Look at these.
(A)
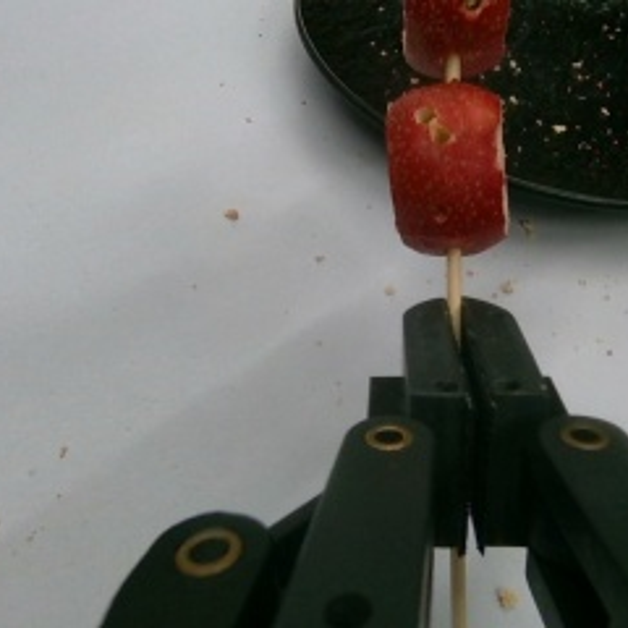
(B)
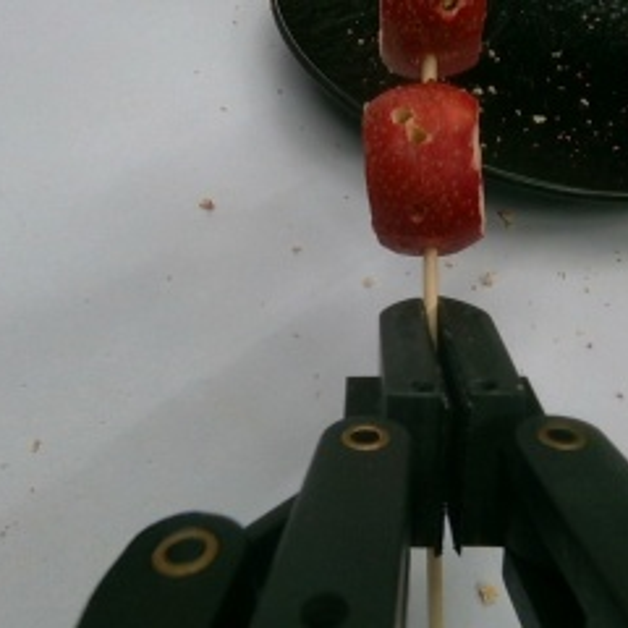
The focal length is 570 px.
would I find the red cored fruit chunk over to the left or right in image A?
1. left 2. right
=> 2. right
